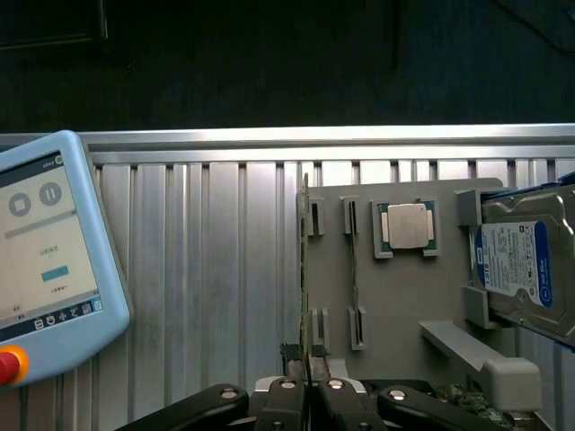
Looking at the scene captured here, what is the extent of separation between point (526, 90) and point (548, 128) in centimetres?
109.2

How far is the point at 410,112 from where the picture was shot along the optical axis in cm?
122.9

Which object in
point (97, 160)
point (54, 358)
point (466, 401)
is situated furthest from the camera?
point (97, 160)

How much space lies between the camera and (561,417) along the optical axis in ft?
1.153

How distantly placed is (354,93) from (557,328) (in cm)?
113.4

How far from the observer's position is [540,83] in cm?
122.5

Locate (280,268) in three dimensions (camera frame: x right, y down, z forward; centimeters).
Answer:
(-0.6, 5.0, 37.0)

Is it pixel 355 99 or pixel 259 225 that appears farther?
pixel 355 99

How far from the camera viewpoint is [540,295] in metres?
0.246

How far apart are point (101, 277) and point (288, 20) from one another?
1227 mm

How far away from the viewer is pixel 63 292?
0.343 metres

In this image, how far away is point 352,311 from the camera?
0.345m

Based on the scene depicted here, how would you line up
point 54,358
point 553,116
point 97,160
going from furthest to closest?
point 553,116 > point 97,160 > point 54,358

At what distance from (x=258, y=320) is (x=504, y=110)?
1256 millimetres

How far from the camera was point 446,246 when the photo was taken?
1.165 feet

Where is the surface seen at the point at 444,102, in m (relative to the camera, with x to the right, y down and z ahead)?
(0.550, -0.409, 1.228)

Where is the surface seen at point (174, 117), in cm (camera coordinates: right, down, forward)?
(-39.7, -36.3, 125.0)

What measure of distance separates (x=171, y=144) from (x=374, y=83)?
3.414ft

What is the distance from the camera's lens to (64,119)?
4.140 feet

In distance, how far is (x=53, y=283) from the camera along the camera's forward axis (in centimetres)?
34.5

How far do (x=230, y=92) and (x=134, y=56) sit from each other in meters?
0.383

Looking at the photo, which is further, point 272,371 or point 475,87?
point 475,87
